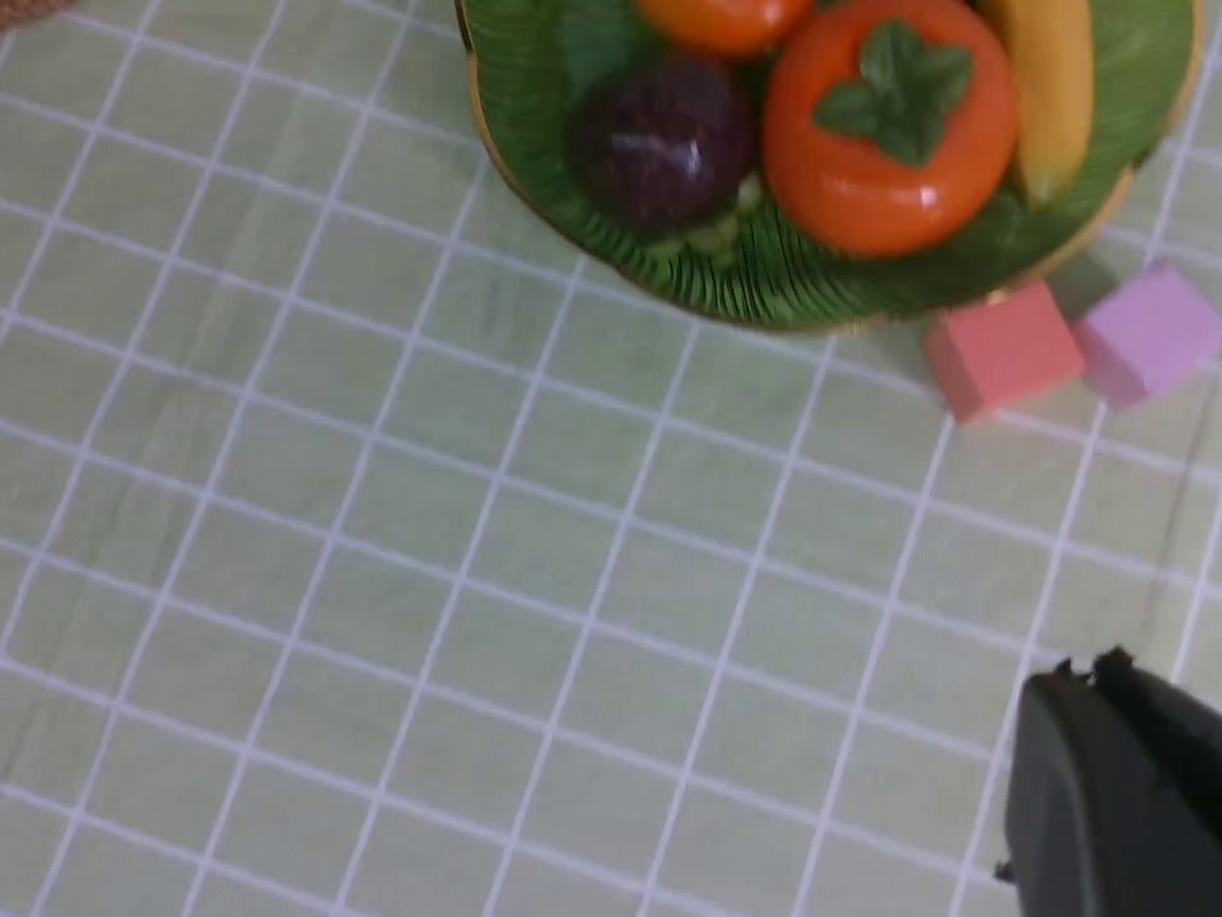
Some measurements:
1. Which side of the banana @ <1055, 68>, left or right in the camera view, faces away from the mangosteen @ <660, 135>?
right
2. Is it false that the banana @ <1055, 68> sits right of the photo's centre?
no
